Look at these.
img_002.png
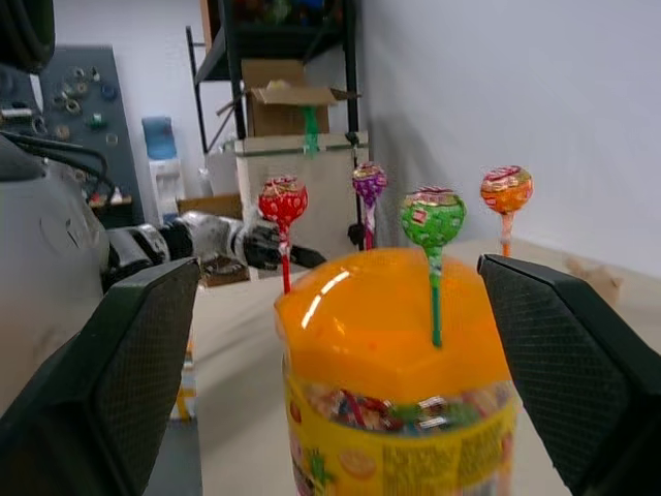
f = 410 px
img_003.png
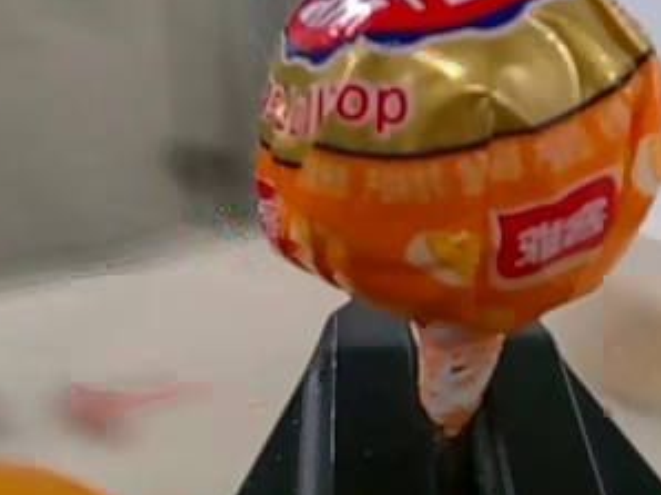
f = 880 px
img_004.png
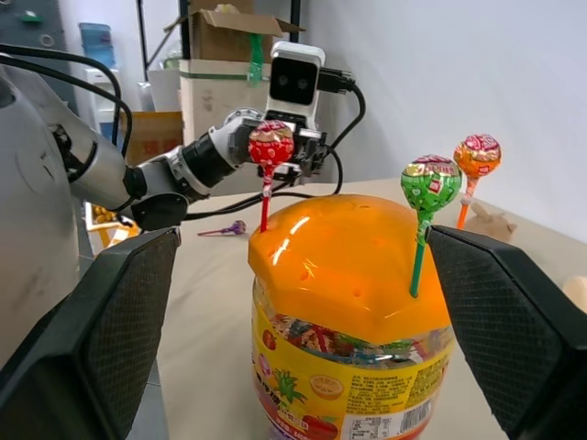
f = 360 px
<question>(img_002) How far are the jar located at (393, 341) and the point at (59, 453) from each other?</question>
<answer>From the jar located at (393, 341) to the point at (59, 453) it is 14.6 cm.</answer>
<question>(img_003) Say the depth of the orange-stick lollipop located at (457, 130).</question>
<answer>The image puts the orange-stick lollipop located at (457, 130) at a depth of 5.7 cm.</answer>
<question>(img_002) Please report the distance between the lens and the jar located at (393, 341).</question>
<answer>The depth of the jar located at (393, 341) is 18.3 cm.</answer>
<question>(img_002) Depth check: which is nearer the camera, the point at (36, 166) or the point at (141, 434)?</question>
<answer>For the point at (36, 166) versus the point at (141, 434), closer to the camera is the point at (141, 434).</answer>
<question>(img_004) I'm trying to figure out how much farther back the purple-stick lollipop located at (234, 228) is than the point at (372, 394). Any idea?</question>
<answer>Measured from the camera, the purple-stick lollipop located at (234, 228) sits behind the point at (372, 394) by 40.9 cm.</answer>
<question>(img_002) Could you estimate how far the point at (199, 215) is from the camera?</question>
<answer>Seen from the camera, the point at (199, 215) lies at a depth of 52.5 cm.</answer>
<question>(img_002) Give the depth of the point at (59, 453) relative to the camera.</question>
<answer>From the lens, the point at (59, 453) is about 5.5 cm away.</answer>
